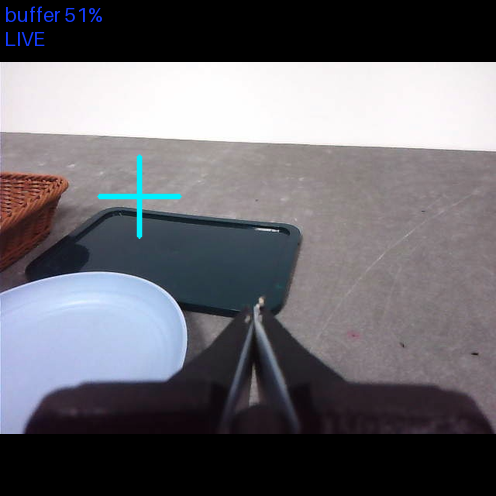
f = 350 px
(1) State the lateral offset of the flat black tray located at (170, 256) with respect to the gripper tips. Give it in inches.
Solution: left by 3.6 in
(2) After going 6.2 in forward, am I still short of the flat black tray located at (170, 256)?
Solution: yes
